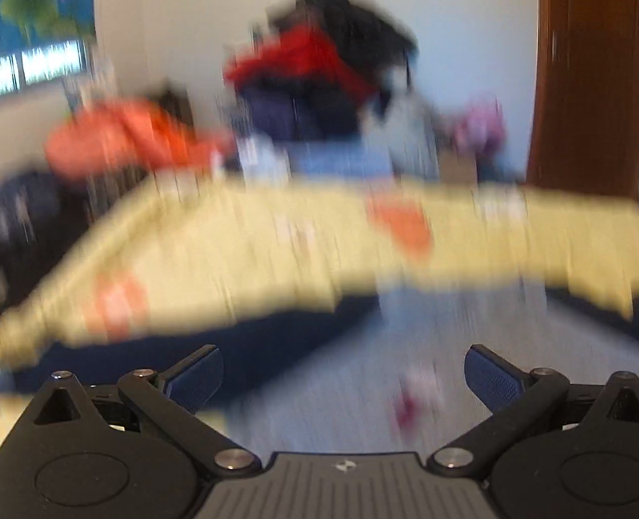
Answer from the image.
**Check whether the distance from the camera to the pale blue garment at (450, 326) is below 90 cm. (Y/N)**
Y.

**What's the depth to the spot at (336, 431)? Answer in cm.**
That's 26.7 cm.

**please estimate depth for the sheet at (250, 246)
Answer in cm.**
Estimated at 49.8 cm.

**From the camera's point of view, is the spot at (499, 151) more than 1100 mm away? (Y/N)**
Y.

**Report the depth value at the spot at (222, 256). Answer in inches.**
It's about 19.1 in away.

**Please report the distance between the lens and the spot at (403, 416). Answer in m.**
That's 0.275 m.

